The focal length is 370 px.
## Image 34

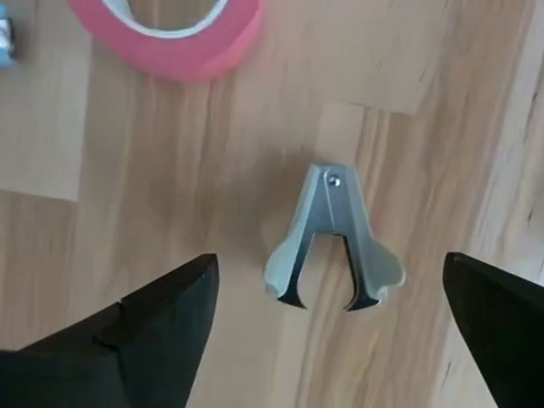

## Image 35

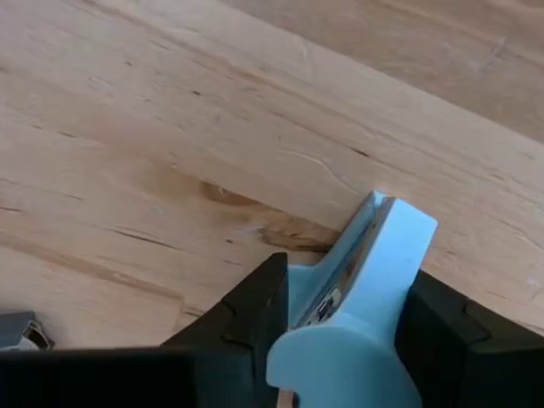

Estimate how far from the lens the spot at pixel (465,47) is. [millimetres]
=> 82 mm
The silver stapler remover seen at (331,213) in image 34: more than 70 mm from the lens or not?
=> Yes
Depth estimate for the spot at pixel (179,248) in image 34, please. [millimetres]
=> 157 mm
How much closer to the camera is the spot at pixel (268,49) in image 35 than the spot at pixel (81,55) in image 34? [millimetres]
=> 54 mm
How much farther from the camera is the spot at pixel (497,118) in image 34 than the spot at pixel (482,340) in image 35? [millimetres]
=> 94 mm
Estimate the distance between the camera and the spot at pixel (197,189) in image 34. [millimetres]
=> 153 mm
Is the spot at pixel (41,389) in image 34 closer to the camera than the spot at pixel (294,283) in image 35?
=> Yes
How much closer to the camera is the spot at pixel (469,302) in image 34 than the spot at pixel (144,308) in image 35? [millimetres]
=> 53 mm
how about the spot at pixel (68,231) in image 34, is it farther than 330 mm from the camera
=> No
